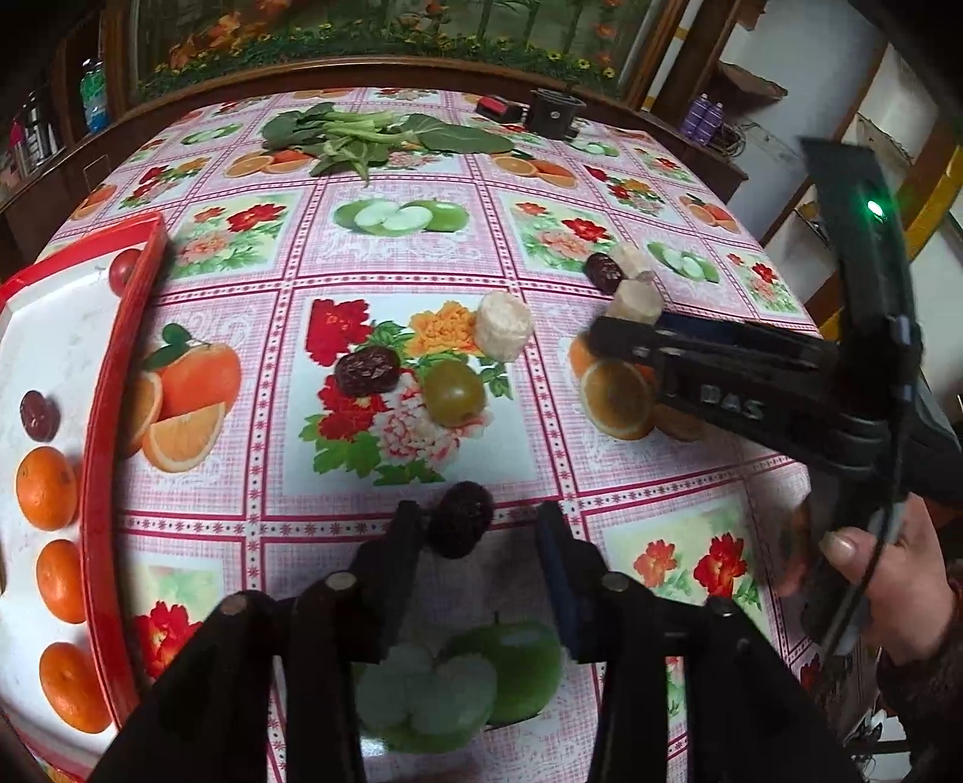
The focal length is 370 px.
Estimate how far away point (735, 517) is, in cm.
15.6
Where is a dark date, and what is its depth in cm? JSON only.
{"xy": [369, 371], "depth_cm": 13.2}
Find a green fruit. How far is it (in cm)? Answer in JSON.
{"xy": [523, 653], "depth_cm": 11.0}
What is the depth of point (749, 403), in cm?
8.5
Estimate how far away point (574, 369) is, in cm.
17.5
